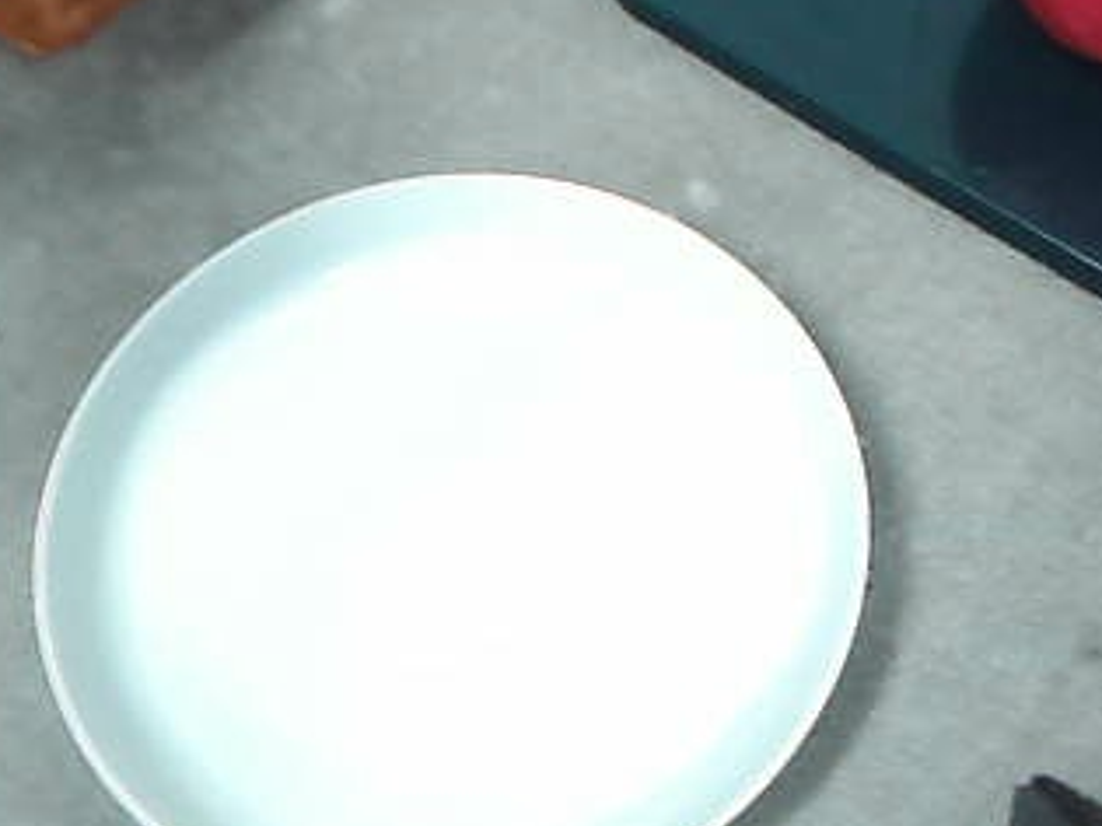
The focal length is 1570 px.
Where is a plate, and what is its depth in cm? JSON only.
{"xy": [449, 537], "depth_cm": 36.3}
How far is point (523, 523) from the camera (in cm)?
36.3
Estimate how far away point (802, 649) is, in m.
0.33
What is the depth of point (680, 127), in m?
0.41
